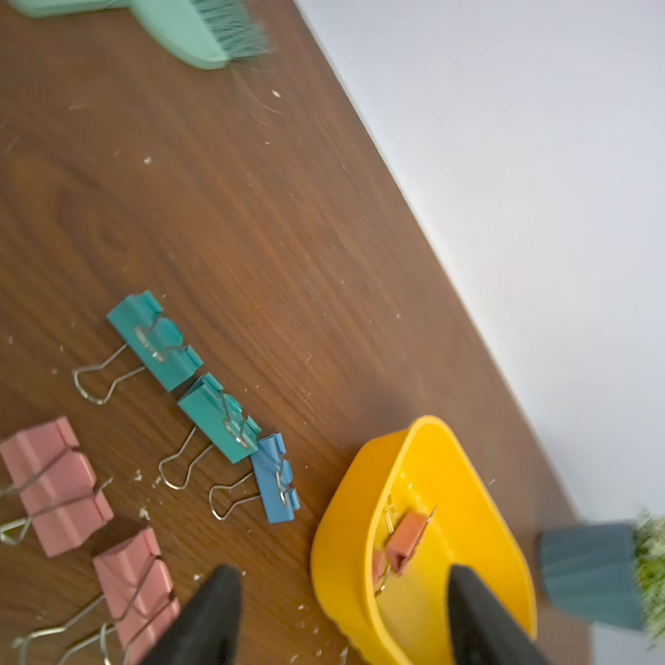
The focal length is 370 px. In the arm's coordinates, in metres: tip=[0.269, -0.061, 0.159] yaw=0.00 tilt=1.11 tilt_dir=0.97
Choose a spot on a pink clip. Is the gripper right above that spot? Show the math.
Pink clip: at (138, 581)
Spot straight below the gripper: (128, 546)
Gap right in the image ≈ 0.006 m
Gap up in the image ≈ -0.014 m
Image right, in the arm's axes = (cos(yaw), sin(yaw)) = (cos(0.00), sin(0.00)) = (1.000, 0.000)
Image up, in the arm's axes = (-sin(yaw), cos(yaw)) = (0.000, 1.000)
Move = gap right * image right + gap up * image up = 0.006 * (1.000, 0.000) + (-0.014) * (0.000, 1.000) = (0.006, -0.014) m
Goal = tip + move = (0.269, -0.061) + (0.006, -0.014) = (0.275, -0.075) m
Distance to move = sqrt(0.006^2 + (-0.014)^2) = 0.015 m
Lined up (within 0.02 m)? 0.015 < 0.02, so yes
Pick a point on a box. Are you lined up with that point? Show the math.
Box: at (354, 518)
Spot straight below the gripper: (128, 546)
Gap right in the image ≈ 0.121 m
Gap up in the image ≈ 0.011 m
Image right, in the arm's axes = (cos(yaw), sin(yaw)) = (cos(0.00), sin(0.00)) = (1.000, 0.000)
Image up, in the arm's axes = (-sin(yaw), cos(yaw)) = (0.000, 1.000)
Move = gap right * image right + gap up * image up = 0.121 * (1.000, 0.000) + 0.011 * (0.000, 1.000) = (0.121, 0.011) m
Goal = tip + move = (0.269, -0.061) + (0.121, 0.011) = (0.390, -0.050) m
Distance to move = sqrt(0.121^2 + 0.011^2) = 0.121 m
Lined up (within 0.02 m)? 0.121 >= 0.02, so no
